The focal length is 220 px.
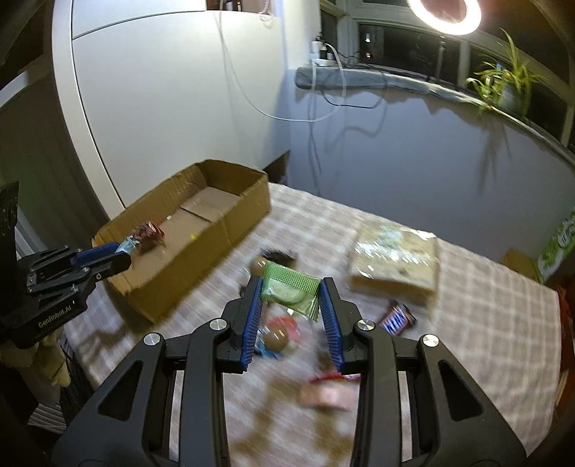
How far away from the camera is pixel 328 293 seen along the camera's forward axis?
104 mm

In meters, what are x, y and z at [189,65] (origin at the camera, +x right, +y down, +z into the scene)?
(-0.212, -0.343, 0.344)

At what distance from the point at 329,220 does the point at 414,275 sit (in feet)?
0.50

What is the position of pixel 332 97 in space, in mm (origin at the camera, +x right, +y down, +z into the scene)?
(138, -410, 607)

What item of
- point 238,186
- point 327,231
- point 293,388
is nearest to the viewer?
point 293,388

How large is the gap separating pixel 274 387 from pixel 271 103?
0.72 m

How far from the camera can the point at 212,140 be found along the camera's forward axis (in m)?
0.50

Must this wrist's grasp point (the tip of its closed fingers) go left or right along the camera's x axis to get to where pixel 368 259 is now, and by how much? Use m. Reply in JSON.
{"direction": "right", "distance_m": 0.088}

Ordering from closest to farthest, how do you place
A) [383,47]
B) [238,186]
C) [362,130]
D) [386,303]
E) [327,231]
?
[386,303]
[327,231]
[238,186]
[362,130]
[383,47]

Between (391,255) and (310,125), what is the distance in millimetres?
624

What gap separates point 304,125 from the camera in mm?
731

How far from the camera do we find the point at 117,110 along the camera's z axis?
0.26 meters

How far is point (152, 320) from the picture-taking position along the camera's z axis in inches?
8.09

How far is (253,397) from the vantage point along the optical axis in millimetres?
158

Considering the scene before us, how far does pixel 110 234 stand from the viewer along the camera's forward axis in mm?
266

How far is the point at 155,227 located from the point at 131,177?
0.488ft

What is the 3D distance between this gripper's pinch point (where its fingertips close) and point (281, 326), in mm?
99

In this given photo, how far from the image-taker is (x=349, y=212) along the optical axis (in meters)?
0.34

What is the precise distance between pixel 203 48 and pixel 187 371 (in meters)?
0.56

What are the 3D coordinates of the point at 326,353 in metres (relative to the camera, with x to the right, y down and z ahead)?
(0.037, 0.124, 0.190)

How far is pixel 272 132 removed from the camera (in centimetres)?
69.8

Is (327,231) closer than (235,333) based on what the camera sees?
No

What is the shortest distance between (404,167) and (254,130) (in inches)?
19.06

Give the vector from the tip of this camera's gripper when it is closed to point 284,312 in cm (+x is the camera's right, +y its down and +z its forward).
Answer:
(-0.6, 5.6, 9.9)

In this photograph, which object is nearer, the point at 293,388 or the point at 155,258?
the point at 293,388

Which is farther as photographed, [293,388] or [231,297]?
[231,297]

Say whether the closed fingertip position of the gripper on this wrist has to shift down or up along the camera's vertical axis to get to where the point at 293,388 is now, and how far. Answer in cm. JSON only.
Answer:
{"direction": "down", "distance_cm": 11.3}
